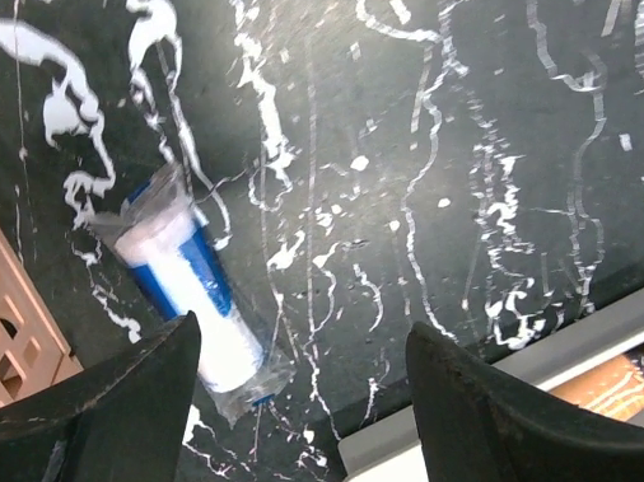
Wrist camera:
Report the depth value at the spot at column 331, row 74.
I'd say 21.1 centimeters.

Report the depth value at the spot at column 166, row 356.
I'd say 10.9 centimeters.

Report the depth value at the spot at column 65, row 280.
I'd say 21.2 centimeters.

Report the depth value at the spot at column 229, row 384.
I'd say 22.0 centimeters.

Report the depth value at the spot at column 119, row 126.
I'd say 19.7 centimeters.

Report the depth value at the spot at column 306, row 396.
I'd say 26.6 centimeters.

